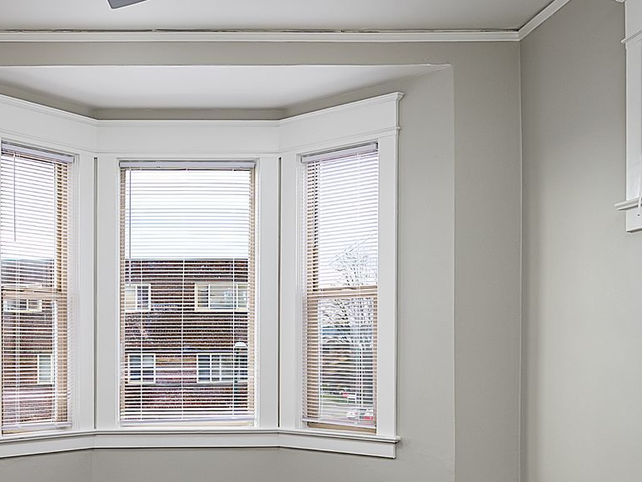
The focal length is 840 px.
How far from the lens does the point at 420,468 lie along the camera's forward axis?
4.46 metres

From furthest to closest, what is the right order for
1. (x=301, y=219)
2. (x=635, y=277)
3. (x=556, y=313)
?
(x=301, y=219) > (x=556, y=313) > (x=635, y=277)

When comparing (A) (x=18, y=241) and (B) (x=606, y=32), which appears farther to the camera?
(A) (x=18, y=241)

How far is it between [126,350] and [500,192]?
2.29 metres

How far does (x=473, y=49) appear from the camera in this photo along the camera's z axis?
456 cm

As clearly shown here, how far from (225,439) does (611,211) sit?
2.48m

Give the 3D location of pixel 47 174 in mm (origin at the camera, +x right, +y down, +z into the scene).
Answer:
(-1576, -376, 4746)

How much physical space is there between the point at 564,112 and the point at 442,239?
2.85ft

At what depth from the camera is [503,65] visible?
4.57 meters

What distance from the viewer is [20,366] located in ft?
14.8

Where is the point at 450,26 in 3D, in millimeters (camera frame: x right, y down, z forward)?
(637, -1074, 4491)

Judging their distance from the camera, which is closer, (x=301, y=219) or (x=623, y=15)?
(x=623, y=15)

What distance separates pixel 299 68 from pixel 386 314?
1383mm

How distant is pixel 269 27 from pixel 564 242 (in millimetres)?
1799

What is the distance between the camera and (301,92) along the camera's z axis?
15.9 feet

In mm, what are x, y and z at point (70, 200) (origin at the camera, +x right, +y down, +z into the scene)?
(-1467, -231, 4811)

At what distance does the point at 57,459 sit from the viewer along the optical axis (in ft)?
14.9

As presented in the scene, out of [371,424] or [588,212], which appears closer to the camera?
[588,212]

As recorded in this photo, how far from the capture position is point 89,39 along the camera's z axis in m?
4.32

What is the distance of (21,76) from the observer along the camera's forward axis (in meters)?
4.41

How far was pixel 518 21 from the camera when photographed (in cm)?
444

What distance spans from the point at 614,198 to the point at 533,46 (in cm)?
114

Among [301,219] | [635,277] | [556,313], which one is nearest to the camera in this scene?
[635,277]
